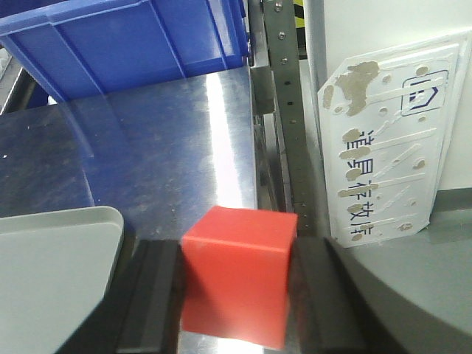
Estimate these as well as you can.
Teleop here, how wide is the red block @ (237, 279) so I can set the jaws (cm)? 3.1 cm
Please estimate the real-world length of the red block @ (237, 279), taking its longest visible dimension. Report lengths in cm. 4.3 cm
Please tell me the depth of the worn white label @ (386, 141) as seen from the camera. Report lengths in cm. 83.4 cm
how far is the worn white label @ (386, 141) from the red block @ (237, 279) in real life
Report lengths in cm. 80.6 cm
